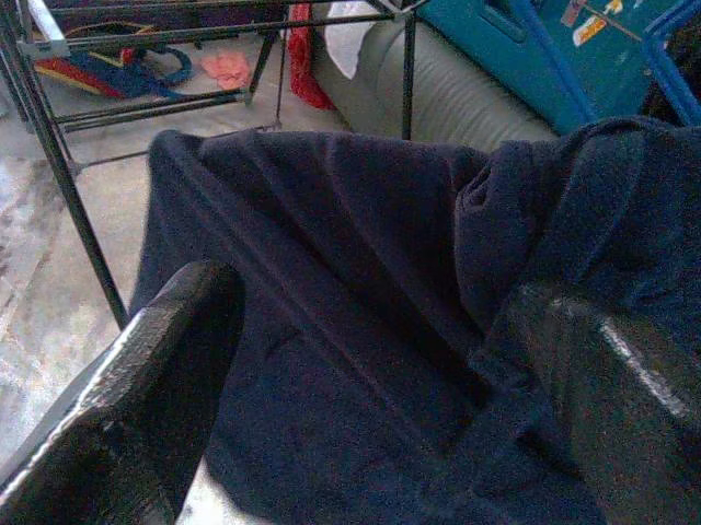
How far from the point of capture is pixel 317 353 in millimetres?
135

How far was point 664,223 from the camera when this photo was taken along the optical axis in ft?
0.314

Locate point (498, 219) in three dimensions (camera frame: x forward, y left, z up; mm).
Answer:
(104, -34, 10)

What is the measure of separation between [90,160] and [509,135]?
2.952 feet

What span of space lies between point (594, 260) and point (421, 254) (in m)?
0.045

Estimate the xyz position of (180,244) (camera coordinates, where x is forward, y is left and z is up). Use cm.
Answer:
(15.2, 5.9, 0.6)

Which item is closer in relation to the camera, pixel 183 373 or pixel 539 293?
pixel 183 373

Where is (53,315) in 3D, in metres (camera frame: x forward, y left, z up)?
(0.795, 0.537, -0.096)

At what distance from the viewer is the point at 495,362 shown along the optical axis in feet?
0.342

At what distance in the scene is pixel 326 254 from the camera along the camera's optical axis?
136mm

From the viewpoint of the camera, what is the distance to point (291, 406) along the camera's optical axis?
0.148 m

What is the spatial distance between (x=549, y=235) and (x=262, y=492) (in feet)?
0.432

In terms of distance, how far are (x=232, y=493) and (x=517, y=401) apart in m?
0.114

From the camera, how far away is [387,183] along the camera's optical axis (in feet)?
0.426

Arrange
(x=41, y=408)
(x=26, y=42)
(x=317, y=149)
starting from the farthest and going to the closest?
(x=41, y=408) → (x=26, y=42) → (x=317, y=149)

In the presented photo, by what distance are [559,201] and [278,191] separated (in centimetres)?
8.1

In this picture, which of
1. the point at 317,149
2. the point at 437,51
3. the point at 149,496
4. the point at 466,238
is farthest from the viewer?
the point at 437,51

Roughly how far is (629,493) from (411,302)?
6.9cm

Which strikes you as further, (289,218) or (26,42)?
(26,42)

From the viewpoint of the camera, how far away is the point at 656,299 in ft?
0.331

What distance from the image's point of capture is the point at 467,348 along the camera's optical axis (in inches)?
4.56

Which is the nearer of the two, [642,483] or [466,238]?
[642,483]

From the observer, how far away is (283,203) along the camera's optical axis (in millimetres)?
142
